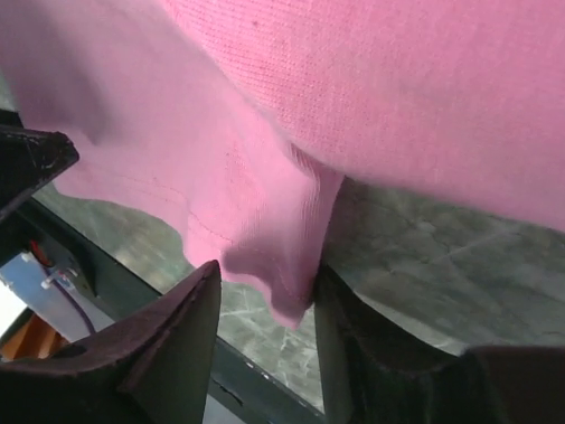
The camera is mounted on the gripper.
| pixel (395, 326) z distance from camera (cm) | 9.0 |
| range to pixel (53, 31) (cm) | 15.4 |
| pixel (15, 33) z distance from camera (cm) | 16.9 |
| foreground pick, pixel (363, 222) vs pixel (2, 92) | pixel (363, 222) |
| depth at pixel (426, 270) (cm) | 12.1 |
| depth to pixel (63, 274) (cm) | 37.7 |
